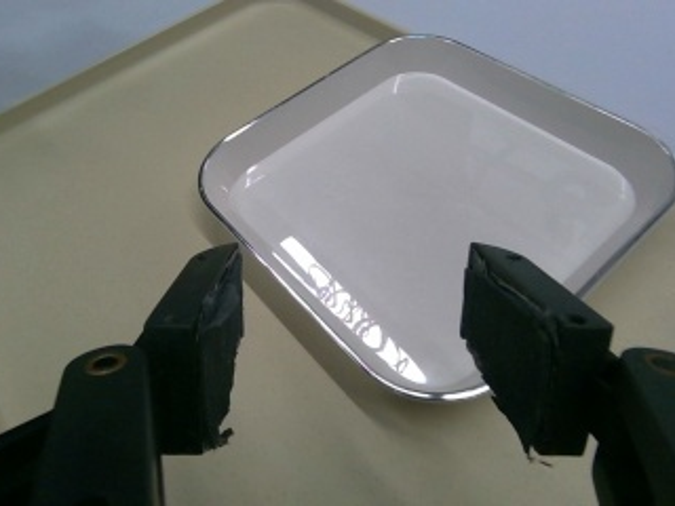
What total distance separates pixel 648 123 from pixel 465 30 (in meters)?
0.115

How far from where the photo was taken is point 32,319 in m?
0.187

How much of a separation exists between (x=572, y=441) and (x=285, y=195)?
163 mm

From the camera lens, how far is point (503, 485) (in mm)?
140

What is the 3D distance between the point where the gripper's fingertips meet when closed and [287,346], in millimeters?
69

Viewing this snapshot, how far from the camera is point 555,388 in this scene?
7.1cm

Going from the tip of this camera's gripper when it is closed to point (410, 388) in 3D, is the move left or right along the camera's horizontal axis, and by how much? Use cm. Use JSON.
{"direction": "right", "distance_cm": 2.0}

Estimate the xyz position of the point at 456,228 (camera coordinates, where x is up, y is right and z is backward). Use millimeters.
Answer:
(10, 49, -193)

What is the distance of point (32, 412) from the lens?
16.5cm

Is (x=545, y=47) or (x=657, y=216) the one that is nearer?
(x=657, y=216)

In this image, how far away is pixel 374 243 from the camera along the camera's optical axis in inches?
7.62

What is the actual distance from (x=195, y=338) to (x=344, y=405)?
0.101 metres

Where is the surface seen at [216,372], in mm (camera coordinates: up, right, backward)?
(-20, -21, -77)

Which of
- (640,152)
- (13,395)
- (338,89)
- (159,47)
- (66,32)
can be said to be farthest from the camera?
(66,32)

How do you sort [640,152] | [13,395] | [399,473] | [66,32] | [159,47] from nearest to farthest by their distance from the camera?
[399,473], [13,395], [640,152], [159,47], [66,32]

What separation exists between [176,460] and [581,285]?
0.515 ft

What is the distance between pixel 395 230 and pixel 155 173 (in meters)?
0.126

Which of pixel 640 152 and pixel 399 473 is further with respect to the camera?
pixel 640 152

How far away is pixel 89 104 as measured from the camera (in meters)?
0.267

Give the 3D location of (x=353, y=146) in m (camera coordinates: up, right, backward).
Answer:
(0.052, 0.008, -0.227)

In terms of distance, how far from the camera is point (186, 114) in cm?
25.3

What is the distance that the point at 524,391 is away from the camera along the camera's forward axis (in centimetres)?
7.8

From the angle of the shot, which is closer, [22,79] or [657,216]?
[657,216]

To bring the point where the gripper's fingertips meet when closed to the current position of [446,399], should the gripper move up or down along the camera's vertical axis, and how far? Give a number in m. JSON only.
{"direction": "down", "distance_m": 0.041}

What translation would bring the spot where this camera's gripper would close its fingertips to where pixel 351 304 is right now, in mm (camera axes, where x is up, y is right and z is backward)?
(-14, 2, -66)

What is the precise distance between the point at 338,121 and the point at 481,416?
156 millimetres

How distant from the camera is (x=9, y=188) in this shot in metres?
0.233
